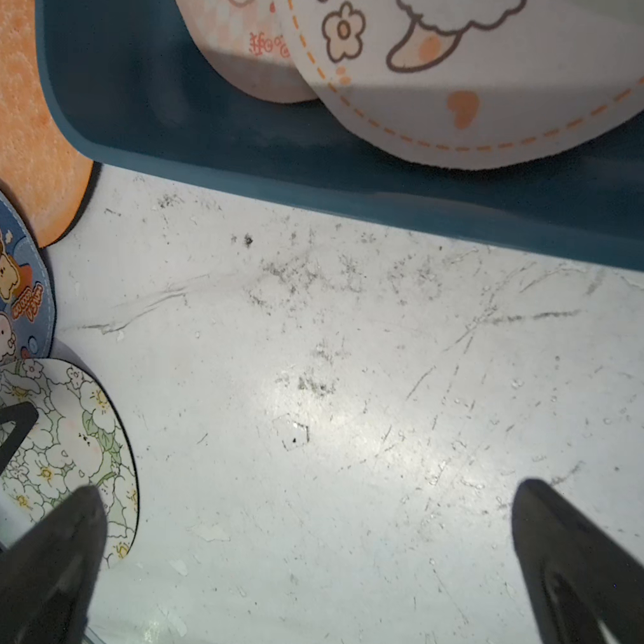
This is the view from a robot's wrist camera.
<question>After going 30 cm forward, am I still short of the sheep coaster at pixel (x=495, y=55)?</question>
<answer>No</answer>
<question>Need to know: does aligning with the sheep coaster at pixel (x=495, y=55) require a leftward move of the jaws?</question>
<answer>No</answer>
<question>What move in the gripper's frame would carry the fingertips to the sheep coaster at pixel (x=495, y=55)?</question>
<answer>Right 7.2 cm; up 8.2 cm; forward 11.8 cm</answer>
